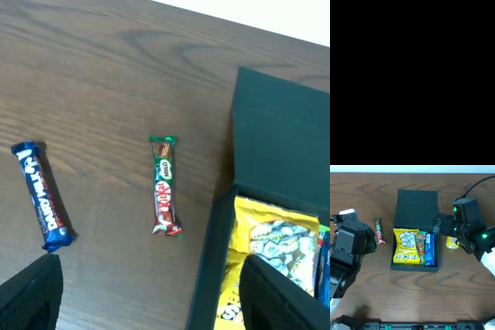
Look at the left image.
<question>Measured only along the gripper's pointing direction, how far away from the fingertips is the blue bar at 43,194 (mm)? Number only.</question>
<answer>232</answer>
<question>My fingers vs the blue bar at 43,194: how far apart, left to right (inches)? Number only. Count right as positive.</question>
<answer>-4.9</answer>
